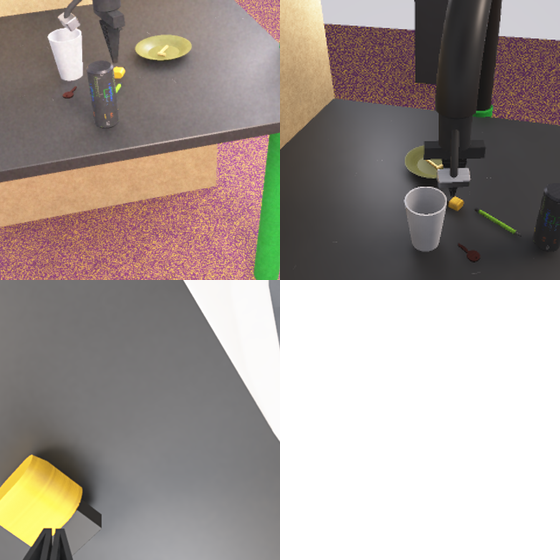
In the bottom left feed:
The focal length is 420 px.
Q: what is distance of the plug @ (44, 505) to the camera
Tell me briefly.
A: Depth: 146 mm.
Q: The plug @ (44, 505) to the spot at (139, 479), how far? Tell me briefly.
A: Roughly 40 mm.
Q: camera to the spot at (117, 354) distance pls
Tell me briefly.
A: 148 mm, roughly.
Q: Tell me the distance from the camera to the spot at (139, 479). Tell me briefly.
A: About 167 mm.
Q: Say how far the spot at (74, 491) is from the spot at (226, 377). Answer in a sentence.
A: My estimate is 68 mm.
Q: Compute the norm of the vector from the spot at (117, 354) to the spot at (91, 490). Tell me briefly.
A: Approximately 55 mm.
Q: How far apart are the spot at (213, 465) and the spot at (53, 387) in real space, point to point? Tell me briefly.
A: Straight line: 68 mm.
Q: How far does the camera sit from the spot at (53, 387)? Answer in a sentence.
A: It's roughly 150 mm from the lens.
